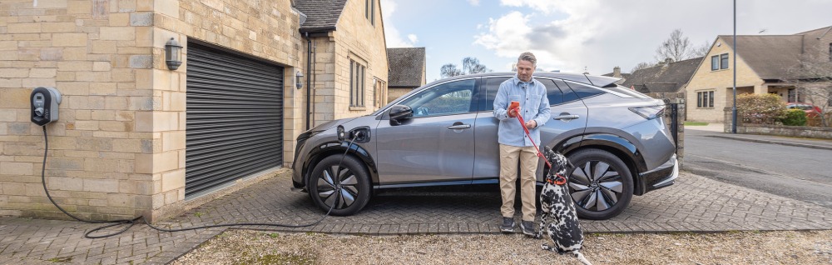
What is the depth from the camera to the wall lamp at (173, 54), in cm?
480.1
